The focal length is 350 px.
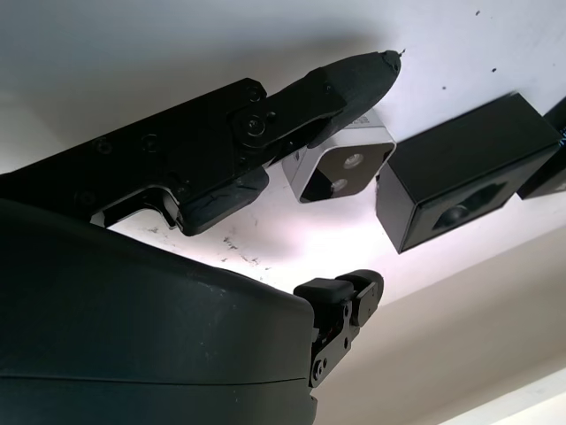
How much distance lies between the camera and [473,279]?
965 millimetres

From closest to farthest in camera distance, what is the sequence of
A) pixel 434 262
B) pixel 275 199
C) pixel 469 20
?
1. pixel 469 20
2. pixel 275 199
3. pixel 434 262

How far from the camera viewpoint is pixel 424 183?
18.1 centimetres

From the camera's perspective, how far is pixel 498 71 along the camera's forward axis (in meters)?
0.174

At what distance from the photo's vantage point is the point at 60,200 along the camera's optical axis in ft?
0.211

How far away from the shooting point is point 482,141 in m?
0.184

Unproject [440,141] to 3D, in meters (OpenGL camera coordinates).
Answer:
(0.083, 0.039, -0.190)

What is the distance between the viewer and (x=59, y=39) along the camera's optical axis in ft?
0.309

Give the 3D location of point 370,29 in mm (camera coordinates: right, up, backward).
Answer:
(29, 67, -126)

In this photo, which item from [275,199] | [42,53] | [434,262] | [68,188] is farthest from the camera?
[434,262]

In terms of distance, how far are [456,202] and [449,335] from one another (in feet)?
2.917

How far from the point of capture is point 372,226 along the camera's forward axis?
301 millimetres

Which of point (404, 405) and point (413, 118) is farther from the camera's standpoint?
point (404, 405)

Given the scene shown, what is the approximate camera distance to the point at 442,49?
0.147 meters

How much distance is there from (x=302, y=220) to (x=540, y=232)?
2.468 feet

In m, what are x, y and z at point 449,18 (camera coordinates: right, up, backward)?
(0.062, 0.076, -0.135)

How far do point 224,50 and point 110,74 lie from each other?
0.037 m

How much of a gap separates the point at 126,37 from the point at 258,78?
4.6cm

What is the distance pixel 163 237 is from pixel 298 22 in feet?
0.424

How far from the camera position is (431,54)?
148 millimetres

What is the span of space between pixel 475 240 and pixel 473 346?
0.536 m

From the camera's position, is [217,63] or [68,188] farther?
[217,63]

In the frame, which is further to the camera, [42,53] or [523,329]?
[523,329]
